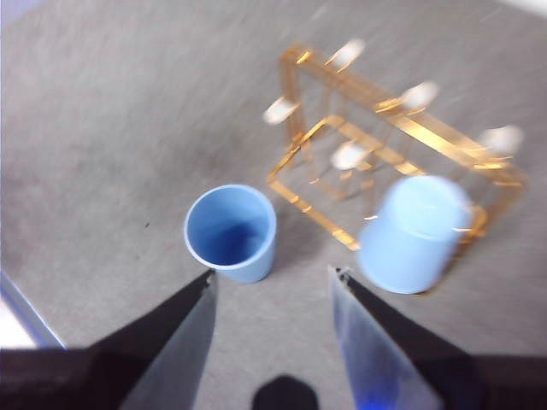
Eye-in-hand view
depth of the spot at column 155, row 182 = 49.5 centimeters
the spot at column 86, row 255 distance from lens = 45.7 centimeters
camera depth of the spot at column 256, row 237 = 44.6 centimeters
dist the spot at column 369, row 77 to the spot at column 86, row 255 = 43.7 centimeters
depth reading for the spot at column 369, row 77 = 54.5 centimeters
estimated depth of the spot at column 471, row 22 = 57.2 centimeters
